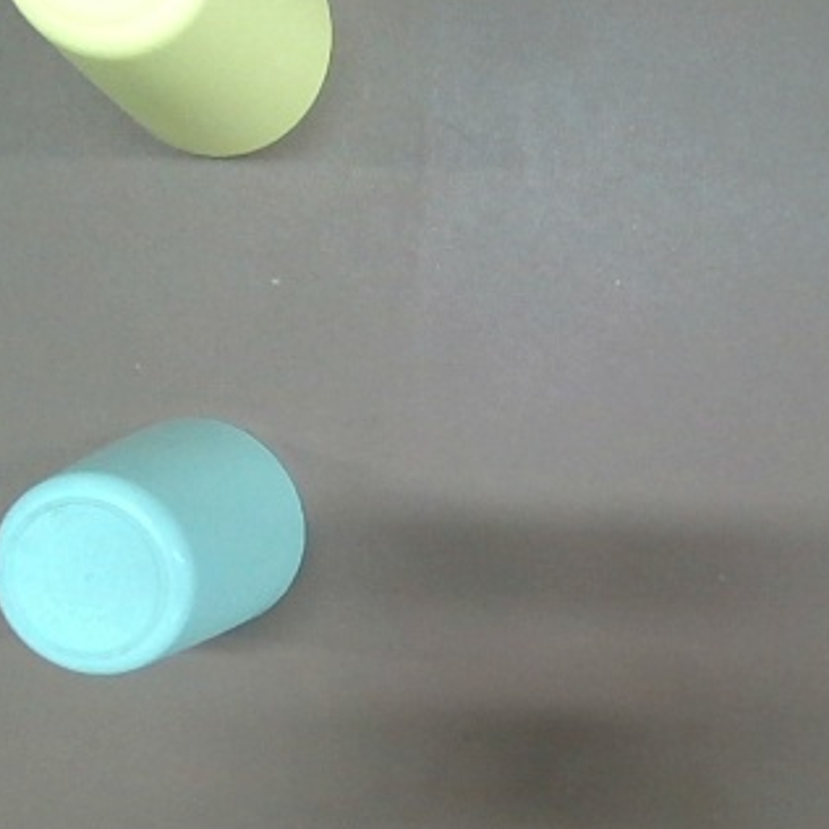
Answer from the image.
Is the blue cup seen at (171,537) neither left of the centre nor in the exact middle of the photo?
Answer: no
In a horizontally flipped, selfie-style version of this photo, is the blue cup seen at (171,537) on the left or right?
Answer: right
